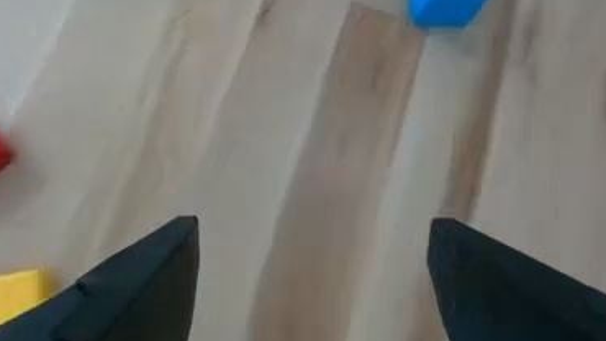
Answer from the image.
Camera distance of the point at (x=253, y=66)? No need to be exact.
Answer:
Somewhere near 11in.
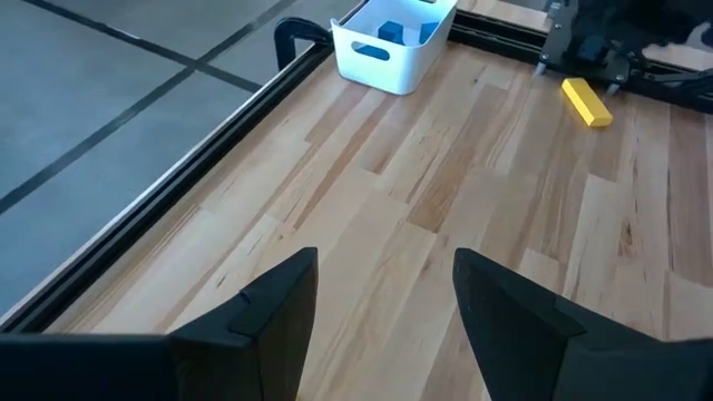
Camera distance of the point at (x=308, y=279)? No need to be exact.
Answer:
Somewhere near 3in.
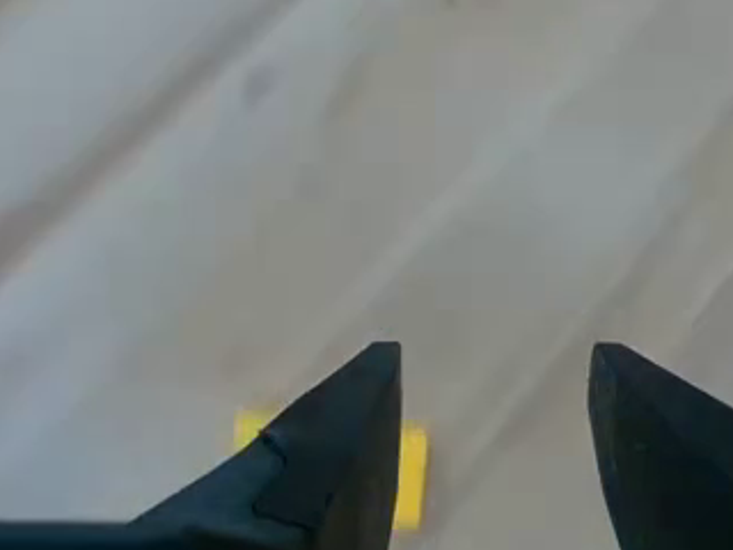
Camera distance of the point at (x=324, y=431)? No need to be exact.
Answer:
Somewhere near 3in.
